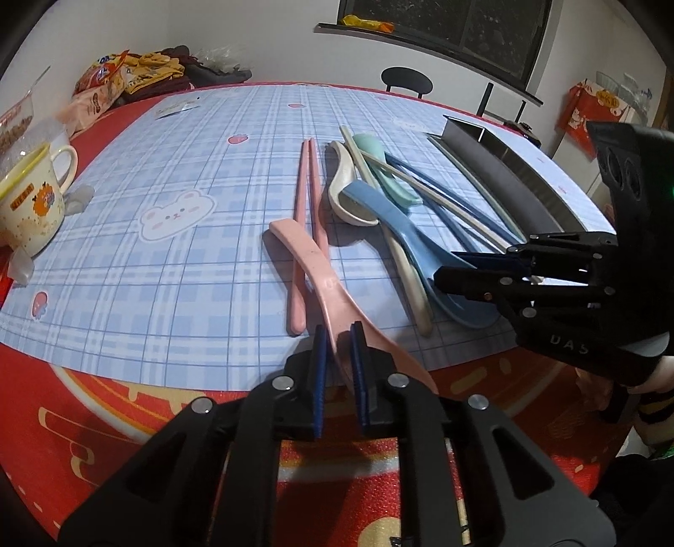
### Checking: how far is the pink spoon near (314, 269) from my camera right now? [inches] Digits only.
6

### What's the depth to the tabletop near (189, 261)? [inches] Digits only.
6

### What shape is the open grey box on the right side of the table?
It is long and rectangular.

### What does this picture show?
Black grippers reach over a table with a blue checked cover, where spoons and chopsticks in several colours lie near an open grey box, with a mug at the left.

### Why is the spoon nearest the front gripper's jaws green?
It isn't green; it's pink.

